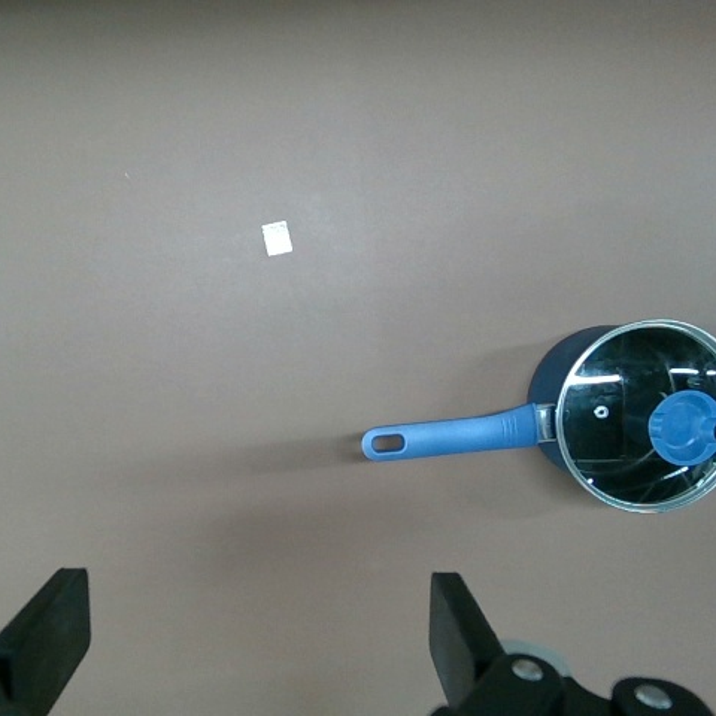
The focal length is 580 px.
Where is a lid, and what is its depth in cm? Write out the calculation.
Pixel: (654, 406)
Edges: (651, 321), (651, 510)
Apparent span = 510 - 321 = 189 px
Physical span ≈ 17.0 cm
Distance from the camera = focal length · physical span / apparent span = 580 · 17.0 / 189 = 52.2 cm
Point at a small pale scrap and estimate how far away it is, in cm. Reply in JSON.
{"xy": [275, 231], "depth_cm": 57.4}
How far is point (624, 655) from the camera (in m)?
0.608
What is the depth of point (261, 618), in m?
0.604
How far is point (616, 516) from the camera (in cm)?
59.8
